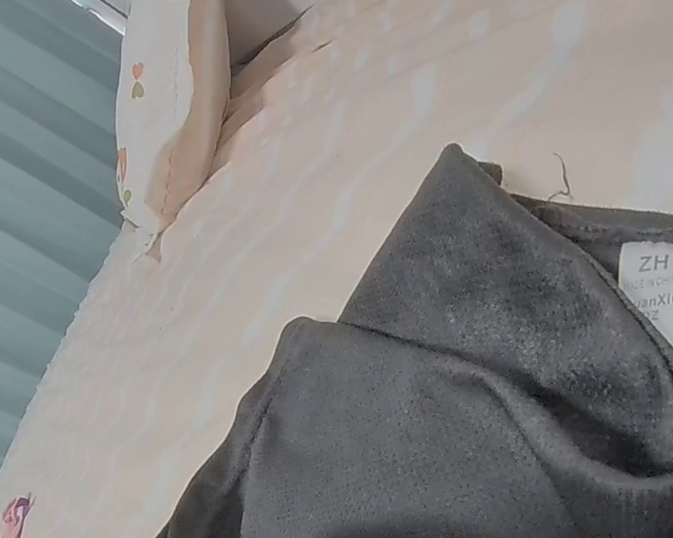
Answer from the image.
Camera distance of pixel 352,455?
approx. 124 mm
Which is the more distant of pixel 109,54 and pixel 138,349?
pixel 109,54
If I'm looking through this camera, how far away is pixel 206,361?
approx. 253 mm
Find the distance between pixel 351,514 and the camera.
approx. 111 mm
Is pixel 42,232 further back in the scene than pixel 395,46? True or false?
true
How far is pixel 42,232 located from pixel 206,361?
approx. 1391 mm
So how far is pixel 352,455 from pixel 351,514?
approx. 18 mm
